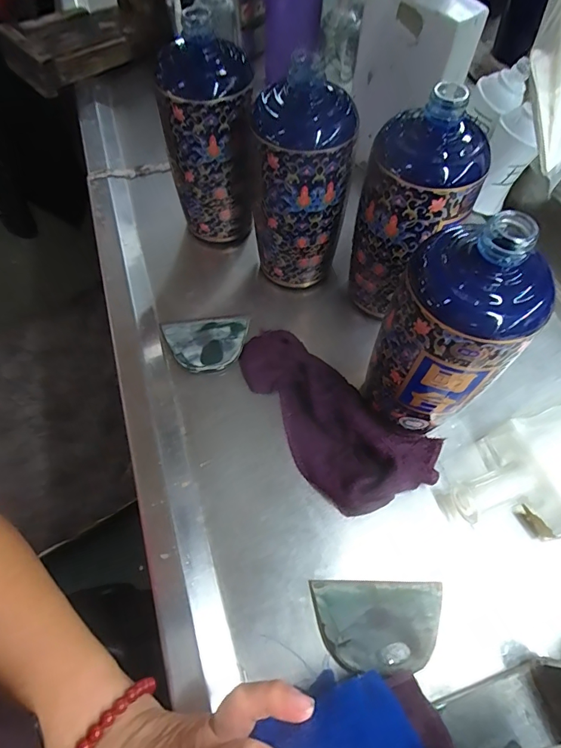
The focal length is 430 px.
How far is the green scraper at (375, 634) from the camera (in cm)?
29.0
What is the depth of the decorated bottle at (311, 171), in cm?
37.0
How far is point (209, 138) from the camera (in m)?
0.370
